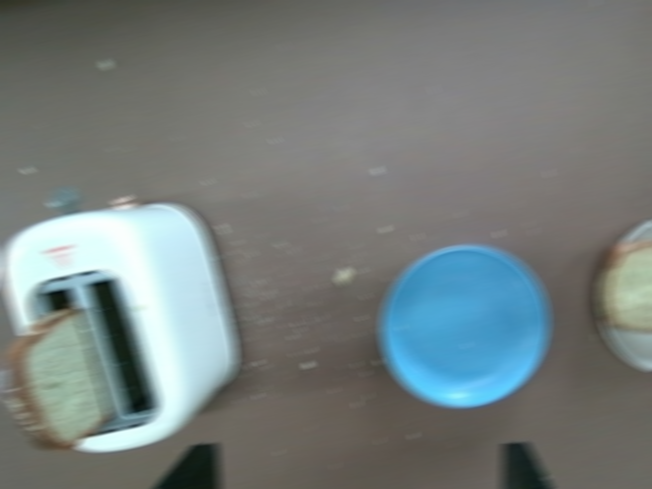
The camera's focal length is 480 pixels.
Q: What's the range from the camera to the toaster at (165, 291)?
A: Approximately 443 millimeters
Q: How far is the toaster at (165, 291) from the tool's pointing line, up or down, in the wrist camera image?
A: 19 millimeters up
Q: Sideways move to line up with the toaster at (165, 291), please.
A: 200 millimeters to the left
